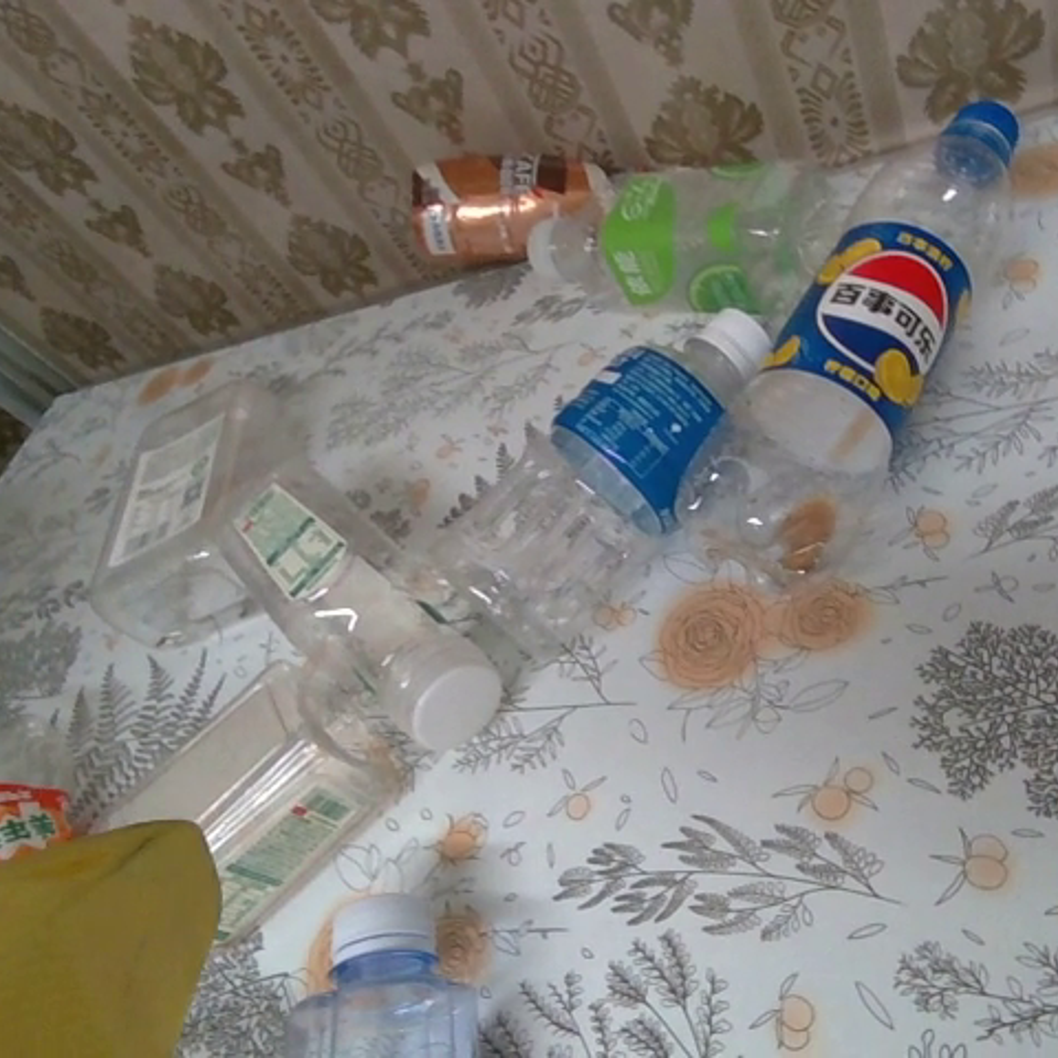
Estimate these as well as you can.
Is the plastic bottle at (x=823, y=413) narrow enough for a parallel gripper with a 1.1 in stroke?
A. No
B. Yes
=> A
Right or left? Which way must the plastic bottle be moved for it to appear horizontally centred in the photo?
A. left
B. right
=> A
